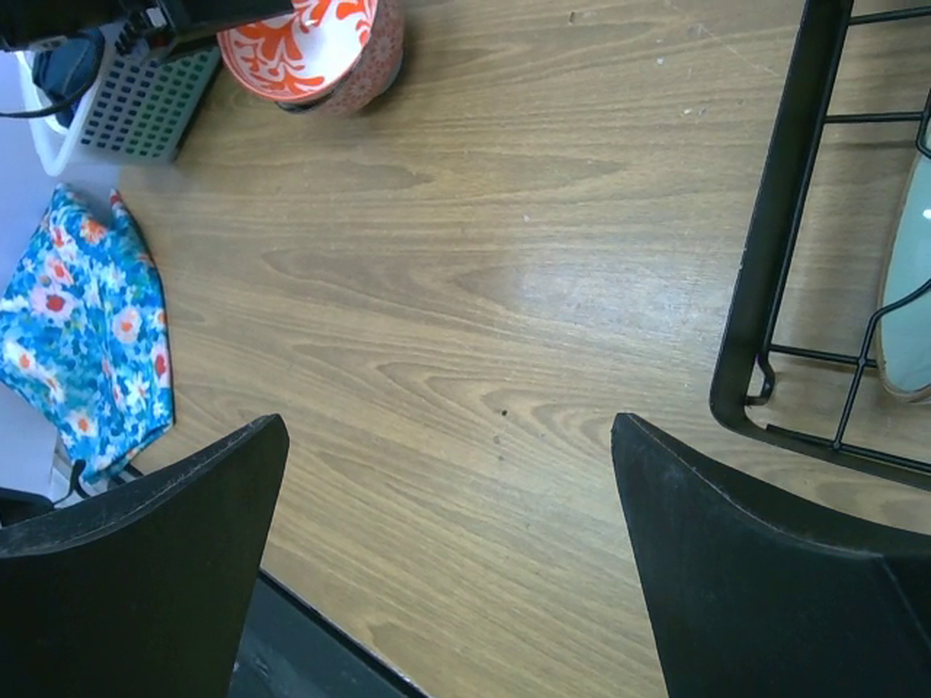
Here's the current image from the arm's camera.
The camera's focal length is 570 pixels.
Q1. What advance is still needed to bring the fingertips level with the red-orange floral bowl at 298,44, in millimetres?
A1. Ignoring sideways offset, the red-orange floral bowl at 298,44 is ahead of the fingertips along the gripper's pointing direction by 339 millimetres.

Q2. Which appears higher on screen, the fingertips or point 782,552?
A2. In the shot, the fingertips appear higher than point 782,552.

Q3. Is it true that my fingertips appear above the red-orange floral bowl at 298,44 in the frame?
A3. No.

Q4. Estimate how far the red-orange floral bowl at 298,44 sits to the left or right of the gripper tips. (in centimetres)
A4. The side offset from the fingertips to the red-orange floral bowl at 298,44 works out to 11.0 centimetres to the left.

